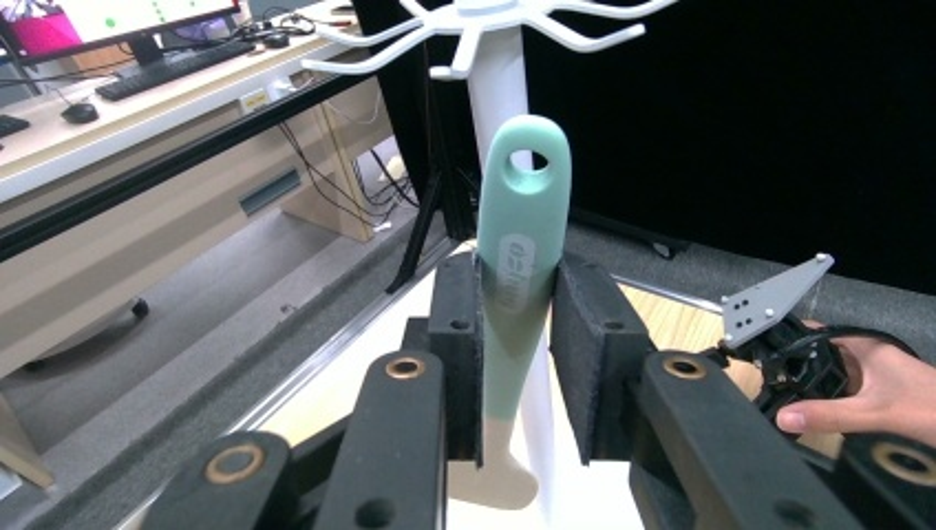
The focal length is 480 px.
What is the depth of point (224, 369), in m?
1.438
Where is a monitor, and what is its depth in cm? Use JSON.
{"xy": [49, 27], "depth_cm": 124.9}
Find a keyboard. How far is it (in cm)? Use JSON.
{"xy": [157, 73], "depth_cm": 135.6}
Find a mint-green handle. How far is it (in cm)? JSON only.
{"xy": [524, 193], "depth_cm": 9.2}
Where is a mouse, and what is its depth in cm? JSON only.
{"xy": [80, 115], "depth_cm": 114.1}
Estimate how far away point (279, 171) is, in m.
1.496
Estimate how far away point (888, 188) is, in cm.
102.6
